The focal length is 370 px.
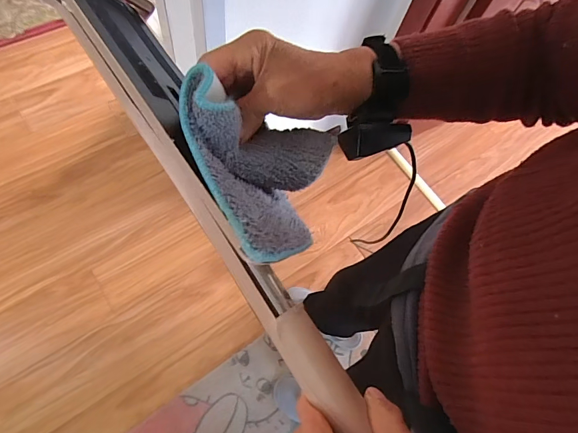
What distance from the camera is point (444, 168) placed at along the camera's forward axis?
5.043 feet

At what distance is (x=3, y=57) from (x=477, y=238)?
63.19 inches

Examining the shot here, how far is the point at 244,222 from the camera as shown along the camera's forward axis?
0.856 feet

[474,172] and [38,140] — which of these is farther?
[474,172]

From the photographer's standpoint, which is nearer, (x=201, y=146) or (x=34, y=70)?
(x=201, y=146)

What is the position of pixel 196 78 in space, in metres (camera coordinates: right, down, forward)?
(-0.070, -0.104, 0.278)

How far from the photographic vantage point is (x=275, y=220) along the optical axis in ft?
1.007

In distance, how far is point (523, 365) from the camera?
0.682 feet

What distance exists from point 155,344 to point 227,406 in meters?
0.289

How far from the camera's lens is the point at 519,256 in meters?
0.232

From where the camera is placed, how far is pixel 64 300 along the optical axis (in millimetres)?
1113

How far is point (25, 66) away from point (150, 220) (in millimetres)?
699

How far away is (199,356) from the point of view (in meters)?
1.155

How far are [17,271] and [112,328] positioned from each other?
1.082ft

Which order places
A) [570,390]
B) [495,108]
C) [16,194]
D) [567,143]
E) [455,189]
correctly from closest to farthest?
[570,390] → [567,143] → [495,108] → [16,194] → [455,189]

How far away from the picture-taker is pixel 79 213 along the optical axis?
1211 millimetres

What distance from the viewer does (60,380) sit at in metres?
1.034

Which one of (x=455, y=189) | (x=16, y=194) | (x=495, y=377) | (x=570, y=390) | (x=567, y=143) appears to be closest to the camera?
(x=570, y=390)

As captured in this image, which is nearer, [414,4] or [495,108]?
[495,108]

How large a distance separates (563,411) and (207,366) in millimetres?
1105

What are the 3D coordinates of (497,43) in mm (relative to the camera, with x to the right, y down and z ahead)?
(182, -151, 331)

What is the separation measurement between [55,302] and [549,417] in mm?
1251

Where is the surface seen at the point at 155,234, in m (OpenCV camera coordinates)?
(-0.454, 0.062, 1.240)
